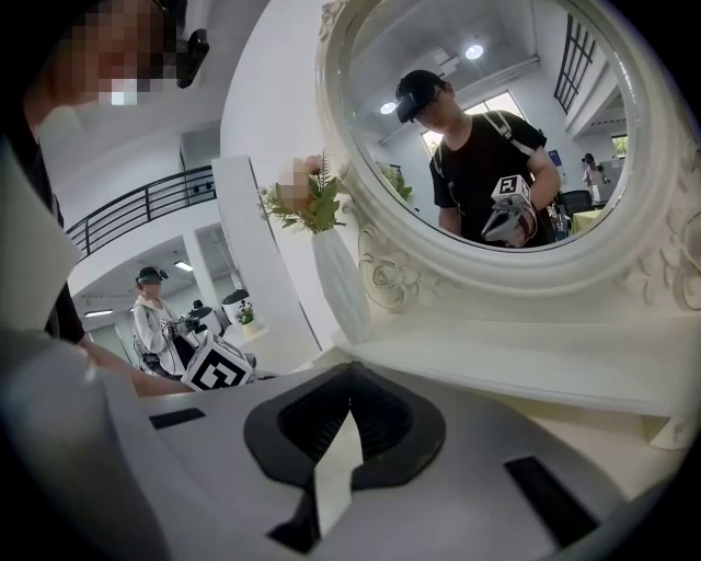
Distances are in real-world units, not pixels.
The point at (219, 229) lies at a distance from the point at (296, 137) of about 3.108m.
Along the camera's viewing axis, the point at (222, 147) is 1.705m out.
Seen from the camera, the point at (372, 233) lies at a depth of 0.310m.
Measured from the camera, the point at (452, 382) is 0.156m away.
Of the point at (346, 288) and the point at (219, 229), the one with the larger depth is the point at (219, 229).
The range from the camera to the point at (296, 137) is 0.394m.
Between the point at (222, 147) and the point at (372, 233), the distance is 3.095m.
